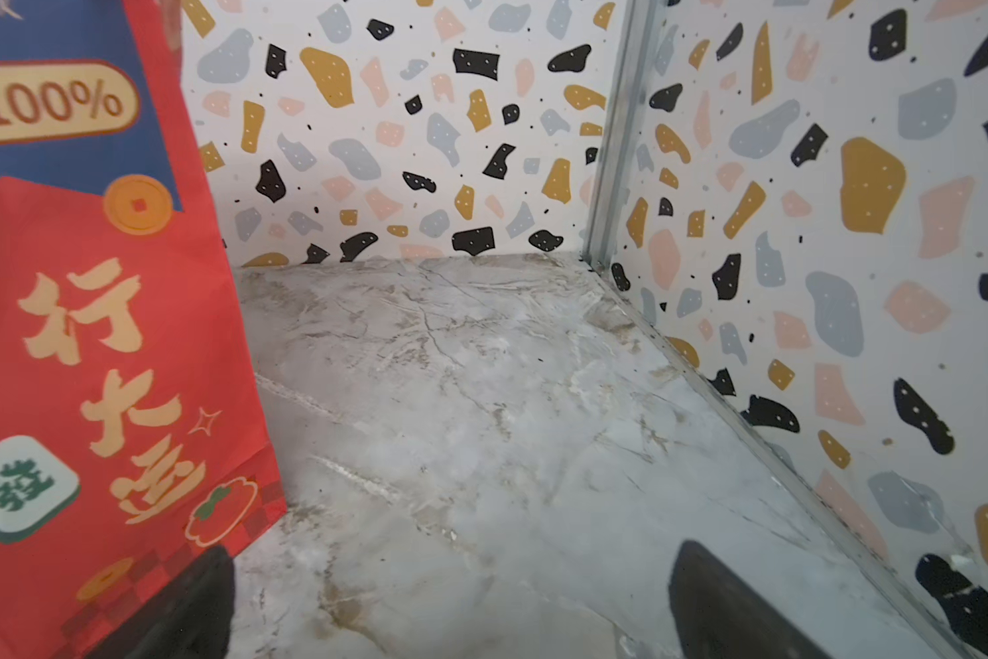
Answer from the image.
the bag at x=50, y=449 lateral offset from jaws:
13.5 centimeters left
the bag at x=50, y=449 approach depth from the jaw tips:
5.5 centimeters
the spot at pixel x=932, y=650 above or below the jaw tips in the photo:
below
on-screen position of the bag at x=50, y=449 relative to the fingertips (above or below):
above
